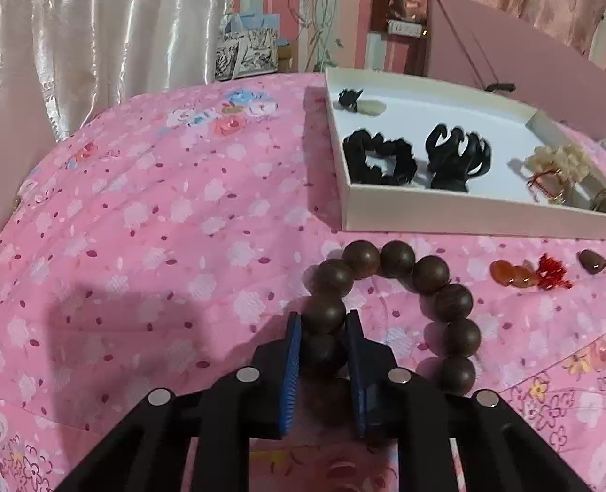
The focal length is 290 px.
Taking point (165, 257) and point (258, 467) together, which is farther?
point (165, 257)

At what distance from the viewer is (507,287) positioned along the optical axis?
13.6 centimetres

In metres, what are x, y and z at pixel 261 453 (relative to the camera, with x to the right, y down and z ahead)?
(-0.017, 0.077, 0.087)

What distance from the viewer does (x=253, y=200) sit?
178 millimetres

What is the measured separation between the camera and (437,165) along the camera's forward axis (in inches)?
6.97

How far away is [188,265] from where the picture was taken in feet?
0.475

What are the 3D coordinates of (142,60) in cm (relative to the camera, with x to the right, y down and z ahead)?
(-31.5, -35.4, 41.0)

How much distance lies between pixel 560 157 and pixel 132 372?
0.352 metres

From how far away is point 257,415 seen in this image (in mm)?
65

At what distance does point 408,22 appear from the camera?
0.869 metres

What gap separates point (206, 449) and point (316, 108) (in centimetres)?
29.6

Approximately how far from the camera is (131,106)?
31.8 centimetres

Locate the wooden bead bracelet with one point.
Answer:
(431, 274)

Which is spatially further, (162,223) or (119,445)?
(162,223)

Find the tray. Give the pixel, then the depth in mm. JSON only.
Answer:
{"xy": [483, 220], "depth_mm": 152}

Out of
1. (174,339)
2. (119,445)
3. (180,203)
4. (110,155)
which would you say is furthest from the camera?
(110,155)

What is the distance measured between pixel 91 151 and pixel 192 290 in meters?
0.224

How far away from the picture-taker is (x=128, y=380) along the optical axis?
10.2 centimetres

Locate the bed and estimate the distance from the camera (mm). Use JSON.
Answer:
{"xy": [158, 242], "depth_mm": 154}

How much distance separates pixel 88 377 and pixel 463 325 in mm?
175
